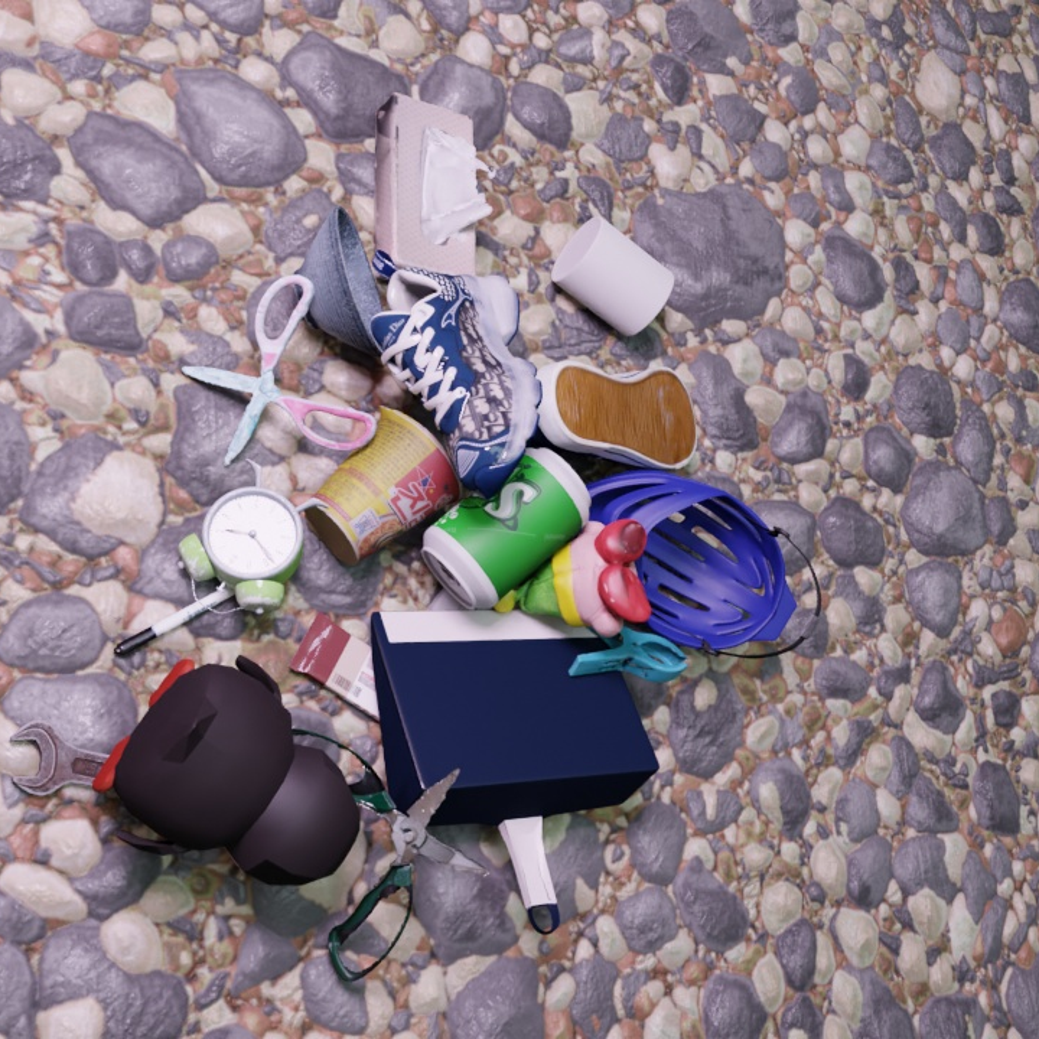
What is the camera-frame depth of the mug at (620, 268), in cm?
134.4
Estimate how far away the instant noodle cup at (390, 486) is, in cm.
113.6
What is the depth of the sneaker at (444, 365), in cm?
112.0
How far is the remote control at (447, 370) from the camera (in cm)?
124.6
